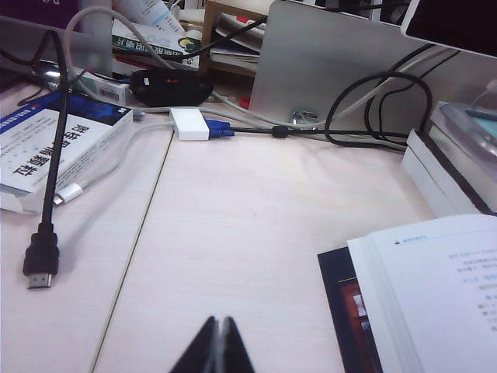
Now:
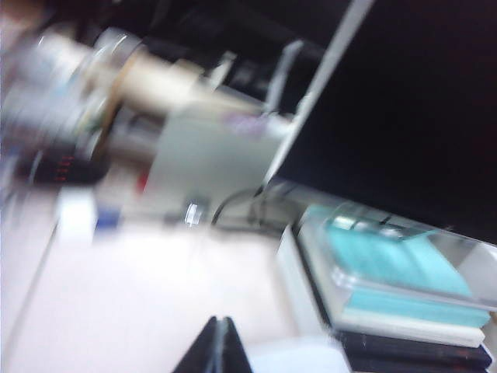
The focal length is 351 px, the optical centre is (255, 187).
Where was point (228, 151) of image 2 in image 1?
[336, 48]
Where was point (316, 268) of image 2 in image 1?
[459, 164]
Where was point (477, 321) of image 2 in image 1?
out of view
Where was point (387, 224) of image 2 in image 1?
out of view
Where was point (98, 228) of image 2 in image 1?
[210, 138]
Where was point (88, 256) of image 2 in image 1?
[205, 159]
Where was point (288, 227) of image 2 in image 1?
[413, 131]
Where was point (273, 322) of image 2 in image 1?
[412, 223]
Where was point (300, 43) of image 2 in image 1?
out of view
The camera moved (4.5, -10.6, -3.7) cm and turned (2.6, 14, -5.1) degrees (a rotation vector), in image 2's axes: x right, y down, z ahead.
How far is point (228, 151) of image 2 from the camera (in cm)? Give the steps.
Same point in image 1: (336, 48)
Lens distortion: small
With the camera's turn undone = (336, 48) rotated by (-2.6, -14, 5.1) degrees = (259, 74)
Disparity in y = 74 - 151 = -77 px
Pixels from centre = 74 - 187 = -113 px
Depth = (focal length * move down - pixels from centre * move ahead) / disparity = (351 * (-10.6) - (-113) * (-3.7)) / (-77) = (-3720.6 - 418.1) / (-77) = -4138.7 / (-77) = 53.7 cm
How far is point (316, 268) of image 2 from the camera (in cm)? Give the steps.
Same point in image 1: (459, 164)
Lens distortion: small
With the camera's turn undone = (459, 164) rotated by (-2.6, -14, 5.1) degrees = (357, 194)
Disparity in y = 194 - 268 = -74 px
Pixels from centre = 194 - 187 = 7 px
Depth = (focal length * move down - pixels from centre * move ahead) / disparity = (351 * (-10.6) - 7 * (-3.7)) / (-74) = (-3720.6 - (-25.9)) / (-74) = -3694.7 / (-74) = 49.9 cm
